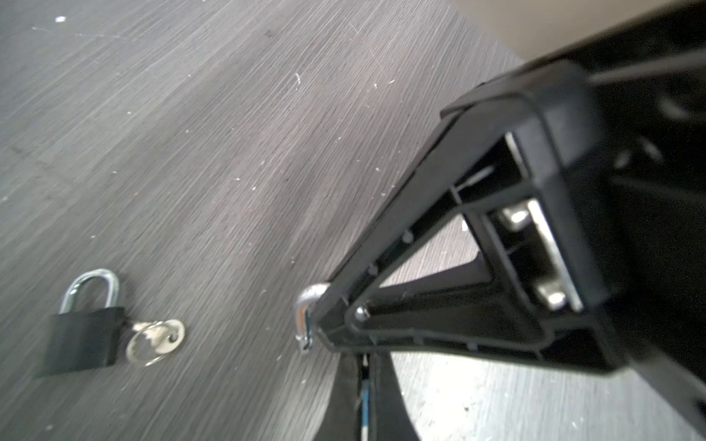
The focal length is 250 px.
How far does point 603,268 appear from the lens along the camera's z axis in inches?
1.96

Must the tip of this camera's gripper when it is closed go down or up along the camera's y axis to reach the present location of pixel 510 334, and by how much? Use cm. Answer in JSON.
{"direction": "up", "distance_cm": 2.0}

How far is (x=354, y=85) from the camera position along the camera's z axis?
0.776 feet

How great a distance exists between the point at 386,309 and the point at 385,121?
177 mm

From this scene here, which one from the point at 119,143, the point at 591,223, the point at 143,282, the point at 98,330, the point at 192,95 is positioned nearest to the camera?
the point at 591,223

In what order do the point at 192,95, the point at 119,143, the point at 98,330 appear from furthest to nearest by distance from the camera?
the point at 192,95 > the point at 119,143 > the point at 98,330

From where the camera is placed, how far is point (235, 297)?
15.7 cm

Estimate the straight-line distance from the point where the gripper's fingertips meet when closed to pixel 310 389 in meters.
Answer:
0.075

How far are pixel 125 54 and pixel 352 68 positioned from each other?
0.656ft

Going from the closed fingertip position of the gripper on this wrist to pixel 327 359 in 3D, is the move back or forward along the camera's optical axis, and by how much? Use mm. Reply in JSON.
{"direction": "forward", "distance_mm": 57}

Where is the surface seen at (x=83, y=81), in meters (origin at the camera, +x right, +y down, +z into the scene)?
(-0.226, -0.097, 0.199)

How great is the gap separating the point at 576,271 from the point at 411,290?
5.0 cm

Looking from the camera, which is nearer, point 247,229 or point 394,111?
point 247,229

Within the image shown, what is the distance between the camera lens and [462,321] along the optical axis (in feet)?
0.237

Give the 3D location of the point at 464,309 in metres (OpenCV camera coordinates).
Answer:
(0.031, 0.028, 0.076)

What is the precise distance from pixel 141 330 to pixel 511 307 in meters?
0.176

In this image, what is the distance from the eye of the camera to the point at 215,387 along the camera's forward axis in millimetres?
139

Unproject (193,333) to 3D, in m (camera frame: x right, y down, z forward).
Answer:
(-0.101, 0.068, 0.147)

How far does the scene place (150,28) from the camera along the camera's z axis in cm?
23.0

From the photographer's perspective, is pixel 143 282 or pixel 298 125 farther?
pixel 298 125

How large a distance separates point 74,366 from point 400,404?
0.559ft

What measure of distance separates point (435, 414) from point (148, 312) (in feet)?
0.597

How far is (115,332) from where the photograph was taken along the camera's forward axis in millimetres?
136

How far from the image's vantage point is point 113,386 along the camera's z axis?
13.3 centimetres

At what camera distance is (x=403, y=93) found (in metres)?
0.241

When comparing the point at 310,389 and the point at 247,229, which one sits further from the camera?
the point at 247,229

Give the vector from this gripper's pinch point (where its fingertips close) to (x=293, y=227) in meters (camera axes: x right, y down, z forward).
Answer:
(-0.049, -0.039, 0.084)
